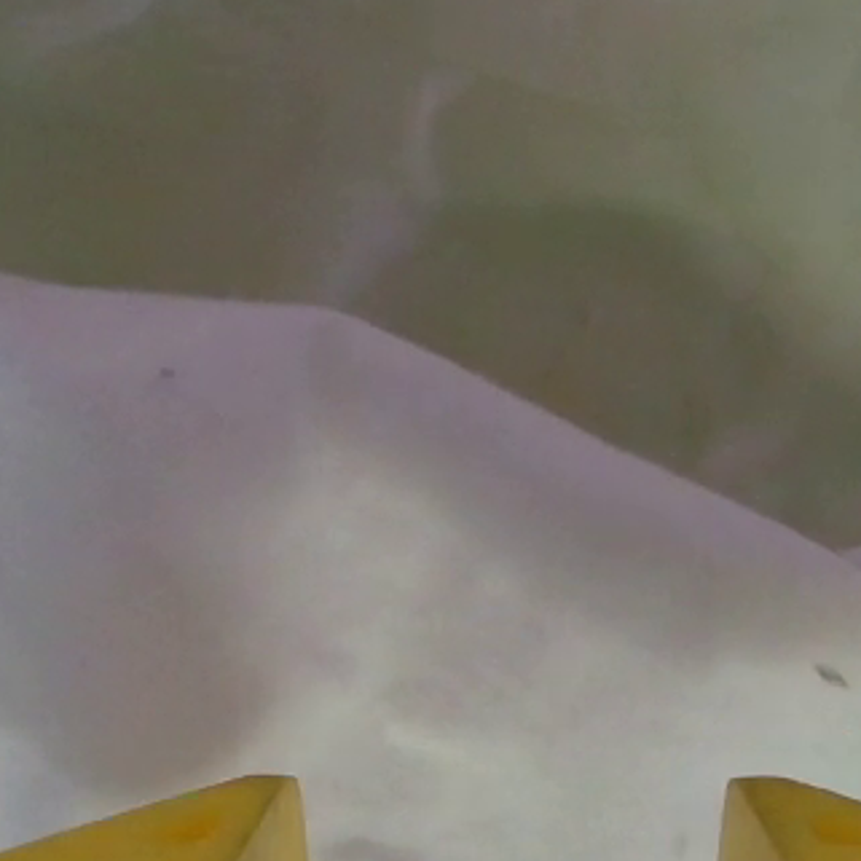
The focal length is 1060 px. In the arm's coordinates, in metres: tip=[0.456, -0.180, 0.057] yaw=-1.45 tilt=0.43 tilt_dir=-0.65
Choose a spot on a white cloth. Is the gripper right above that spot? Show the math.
White cloth: pixel (12, 561)
Going straight down, the gripper lands at: (437, 643)
Error right in the picture ≈ -0.045 m
Error up in the picture ≈ 0.013 m
Picture right, in the arm's axes = (cos(yaw), sin(yaw)) = (cos(-1.45), sin(-1.45)) = (0.121, -0.993)
Picture up, in the arm's axes = (-sin(yaw), cos(yaw)) = (0.993, 0.121)
Move = error right × picture right + error up × picture up = -0.045 × (0.121, -0.993) + 0.013 × (0.993, 0.121) = (0.007, 0.046) m
Target = tip + move = (0.456, -0.180) + (0.007, 0.046) = (0.463, -0.134) m
Distance to move = √(0.007² + 0.046²) = 0.047 m
Lined up (within 0.02 m)? 0.047 ≥ 0.02, so no
